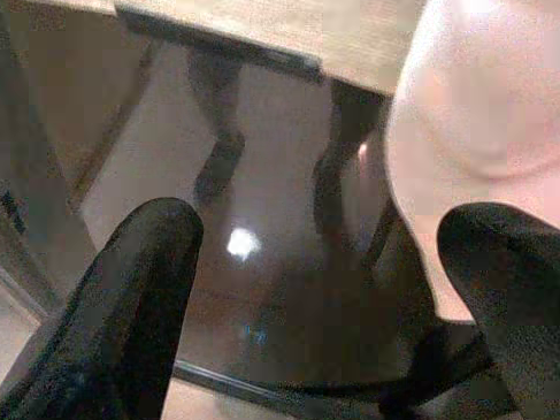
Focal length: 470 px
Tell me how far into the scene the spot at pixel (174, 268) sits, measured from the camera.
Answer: 0.083 meters
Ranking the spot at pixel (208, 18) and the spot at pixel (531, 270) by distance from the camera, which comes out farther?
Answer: the spot at pixel (208, 18)
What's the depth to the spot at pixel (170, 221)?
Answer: 0.090 meters
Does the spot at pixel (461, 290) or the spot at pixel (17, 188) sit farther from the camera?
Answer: the spot at pixel (17, 188)
